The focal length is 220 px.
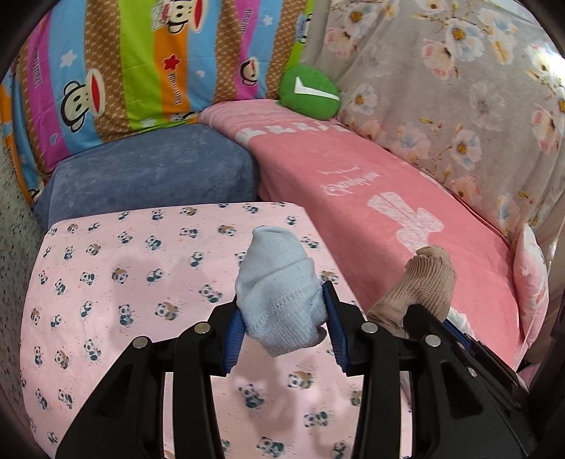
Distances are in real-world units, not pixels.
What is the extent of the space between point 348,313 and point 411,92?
3.514 ft

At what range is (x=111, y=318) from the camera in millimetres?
231

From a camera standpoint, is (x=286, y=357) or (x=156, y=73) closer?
(x=286, y=357)

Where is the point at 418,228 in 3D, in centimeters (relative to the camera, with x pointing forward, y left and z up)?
(52.0, -35.8, 0.8)

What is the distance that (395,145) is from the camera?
94.2 centimetres

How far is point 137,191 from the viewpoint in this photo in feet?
1.519

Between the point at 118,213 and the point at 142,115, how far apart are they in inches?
19.65

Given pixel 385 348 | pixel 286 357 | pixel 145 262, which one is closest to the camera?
pixel 385 348

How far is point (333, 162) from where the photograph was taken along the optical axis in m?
0.668

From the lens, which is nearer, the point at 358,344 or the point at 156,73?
the point at 358,344

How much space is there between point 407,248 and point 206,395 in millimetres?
498

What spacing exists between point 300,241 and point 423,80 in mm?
922

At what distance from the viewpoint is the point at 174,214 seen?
16.30 inches

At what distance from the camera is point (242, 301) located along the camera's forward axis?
3.80 inches

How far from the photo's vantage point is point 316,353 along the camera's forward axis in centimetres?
28.6

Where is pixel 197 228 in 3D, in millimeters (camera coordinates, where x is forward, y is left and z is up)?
(402, 177, 6)

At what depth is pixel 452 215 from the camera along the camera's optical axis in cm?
65.0
